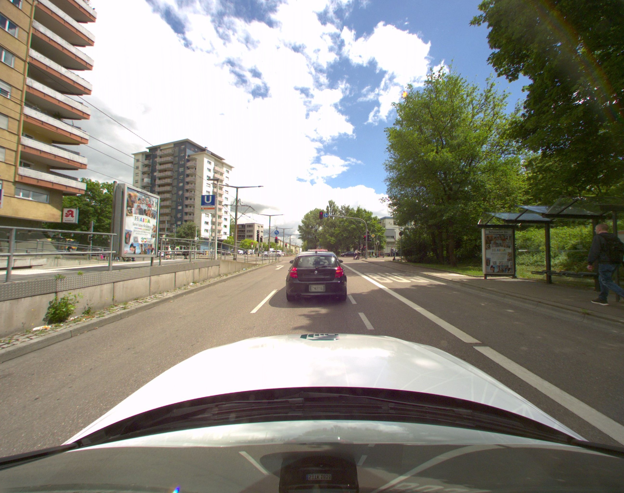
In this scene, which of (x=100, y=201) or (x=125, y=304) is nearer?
(x=125, y=304)

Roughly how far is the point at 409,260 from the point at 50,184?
1405 inches

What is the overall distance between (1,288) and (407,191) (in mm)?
20367

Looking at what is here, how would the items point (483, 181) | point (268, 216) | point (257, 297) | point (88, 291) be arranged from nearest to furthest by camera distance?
1. point (88, 291)
2. point (257, 297)
3. point (483, 181)
4. point (268, 216)

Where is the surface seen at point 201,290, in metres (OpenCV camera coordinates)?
(-4.16, 1.64, 8.46)

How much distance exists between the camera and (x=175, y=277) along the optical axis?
8005 mm

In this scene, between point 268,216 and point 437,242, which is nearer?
point 437,242

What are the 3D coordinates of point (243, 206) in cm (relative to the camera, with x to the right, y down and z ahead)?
(-949, -502, 3052)

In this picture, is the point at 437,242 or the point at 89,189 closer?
the point at 437,242

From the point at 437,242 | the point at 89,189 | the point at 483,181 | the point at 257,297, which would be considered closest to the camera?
the point at 257,297

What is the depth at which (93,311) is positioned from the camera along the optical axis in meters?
5.01

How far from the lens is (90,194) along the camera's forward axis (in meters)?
32.4

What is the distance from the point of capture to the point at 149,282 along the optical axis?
267 inches

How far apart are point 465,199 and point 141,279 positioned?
17735mm

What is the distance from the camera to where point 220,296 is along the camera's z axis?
739cm

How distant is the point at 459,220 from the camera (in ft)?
51.1

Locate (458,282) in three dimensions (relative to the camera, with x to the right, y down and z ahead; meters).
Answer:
(5.59, 1.43, 9.15)

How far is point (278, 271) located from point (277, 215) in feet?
134

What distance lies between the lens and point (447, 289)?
27.1 ft

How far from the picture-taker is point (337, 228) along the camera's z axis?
61379 millimetres

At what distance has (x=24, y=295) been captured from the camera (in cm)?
387

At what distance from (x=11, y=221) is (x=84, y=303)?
28.5m

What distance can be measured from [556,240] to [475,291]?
11785 mm
